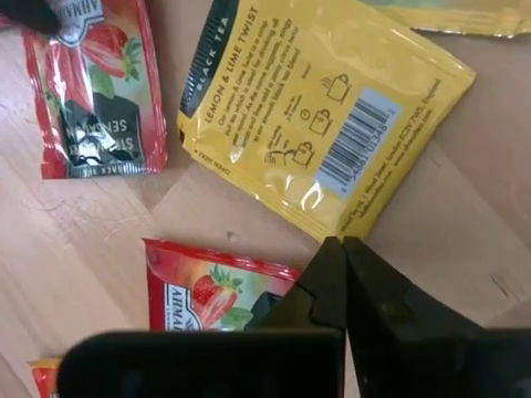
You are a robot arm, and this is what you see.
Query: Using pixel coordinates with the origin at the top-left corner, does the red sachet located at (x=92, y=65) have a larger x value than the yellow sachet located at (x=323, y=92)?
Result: no
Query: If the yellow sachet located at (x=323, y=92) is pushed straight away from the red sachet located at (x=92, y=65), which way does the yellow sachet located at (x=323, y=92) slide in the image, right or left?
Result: right
